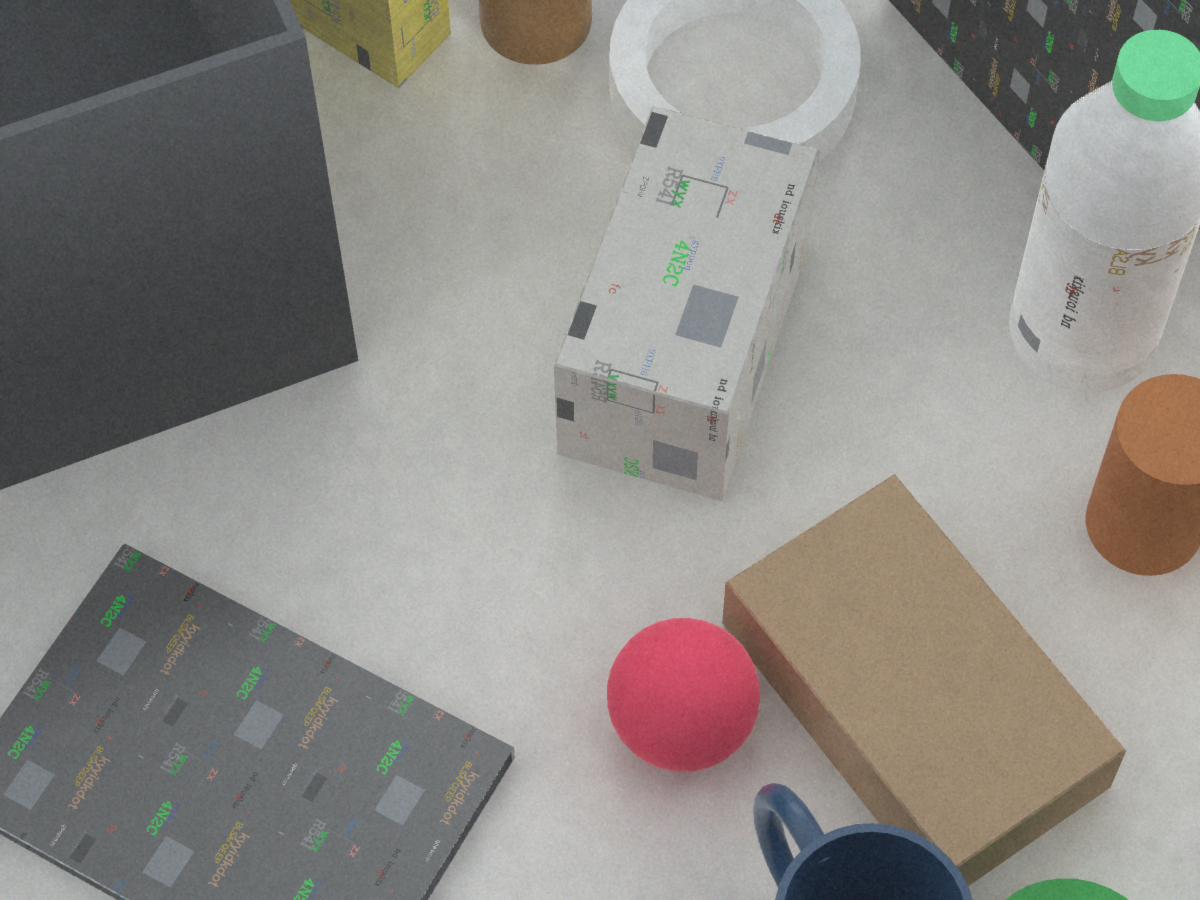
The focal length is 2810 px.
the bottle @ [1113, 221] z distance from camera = 102.0 cm
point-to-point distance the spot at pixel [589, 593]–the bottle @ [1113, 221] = 24.5 cm
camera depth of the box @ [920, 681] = 102.9 cm
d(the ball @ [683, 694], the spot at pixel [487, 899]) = 10.7 cm
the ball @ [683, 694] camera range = 101.0 cm
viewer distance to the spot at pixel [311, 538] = 110.1 cm
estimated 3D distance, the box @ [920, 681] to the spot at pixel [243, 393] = 29.6 cm
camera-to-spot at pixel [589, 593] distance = 108.9 cm
